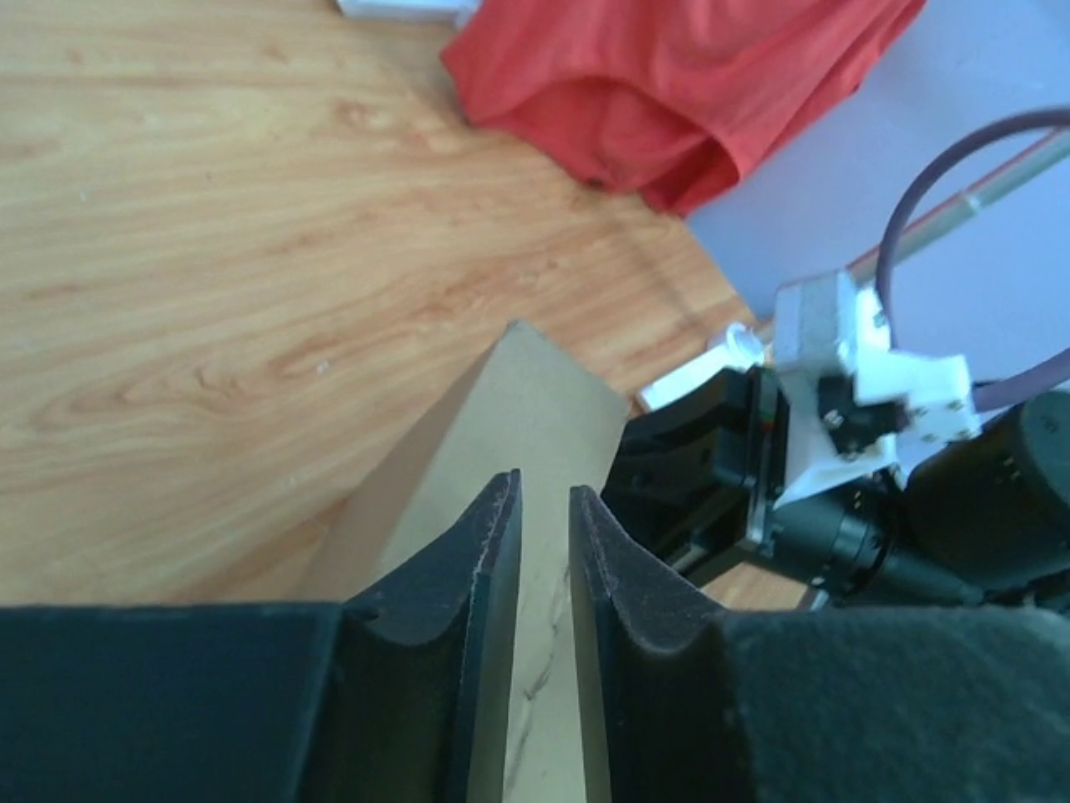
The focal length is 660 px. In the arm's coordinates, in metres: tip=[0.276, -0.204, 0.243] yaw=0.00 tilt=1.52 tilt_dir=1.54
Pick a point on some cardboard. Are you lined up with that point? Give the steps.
Cardboard: pixel (525, 410)
Where the gripper would land if lowered vertically: (283, 688)
Gap right in the image ≈ 0.025 m
Gap up in the image ≈ 0.064 m
Image right, in the arm's axes = (cos(yaw), sin(yaw)) = (cos(0.00), sin(0.00)) = (1.000, 0.000)
Image up, in the arm's axes = (-sin(yaw), cos(yaw)) = (0.000, 1.000)
Move = gap right × image right + gap up × image up = 0.025 × (1.000, 0.000) + 0.064 × (0.000, 1.000) = (0.025, 0.064) m
New position = tip + move = (0.276, -0.204) + (0.025, 0.064) = (0.301, -0.140) m
Length of the move = √(0.025² + 0.064²) = 0.069 m
Lined up (within 0.02 m)? 0.069 ≥ 0.02, so no
